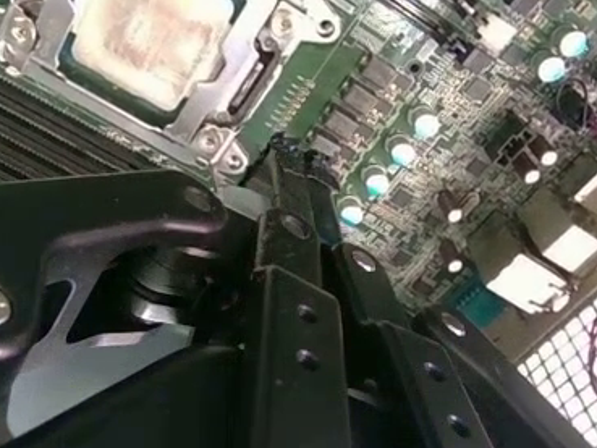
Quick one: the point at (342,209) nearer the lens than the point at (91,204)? No.
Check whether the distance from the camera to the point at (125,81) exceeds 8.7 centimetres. Yes.
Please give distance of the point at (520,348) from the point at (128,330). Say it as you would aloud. Seventeen centimetres.
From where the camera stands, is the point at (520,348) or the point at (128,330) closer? The point at (128,330).
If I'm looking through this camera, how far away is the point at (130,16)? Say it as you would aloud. Nineteen centimetres.
